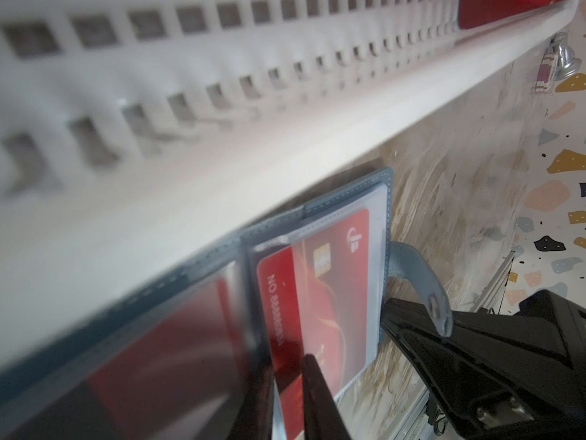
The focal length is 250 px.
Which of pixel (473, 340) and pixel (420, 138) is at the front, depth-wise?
Pixel (473, 340).

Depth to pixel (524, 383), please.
10.7 cm.

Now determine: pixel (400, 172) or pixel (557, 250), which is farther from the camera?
Pixel (557, 250).

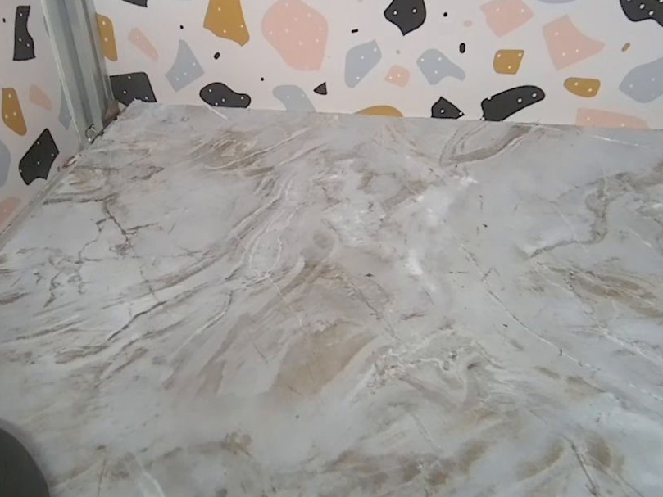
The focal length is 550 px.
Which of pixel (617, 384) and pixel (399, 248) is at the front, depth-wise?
Pixel (617, 384).

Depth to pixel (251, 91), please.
51.0 cm.

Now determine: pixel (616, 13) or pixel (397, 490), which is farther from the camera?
Pixel (616, 13).

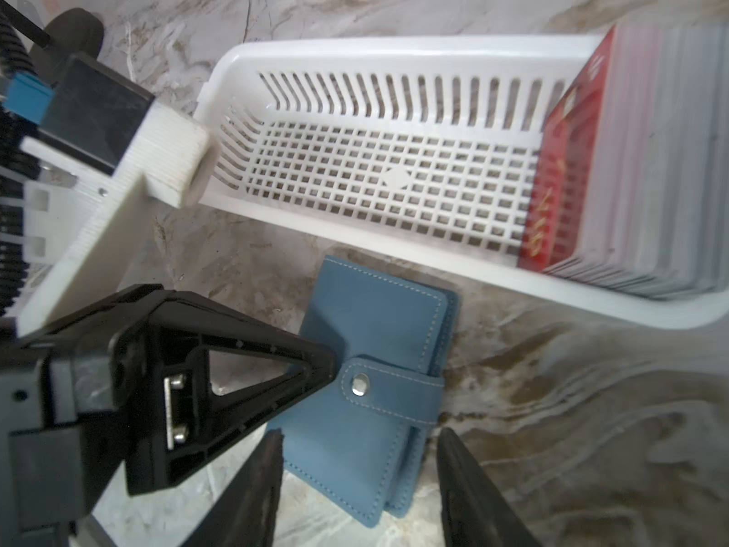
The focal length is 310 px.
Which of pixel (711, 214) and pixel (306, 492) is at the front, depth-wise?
Pixel (711, 214).

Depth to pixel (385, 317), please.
15.6 cm.

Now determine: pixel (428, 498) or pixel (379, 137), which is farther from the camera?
Pixel (379, 137).

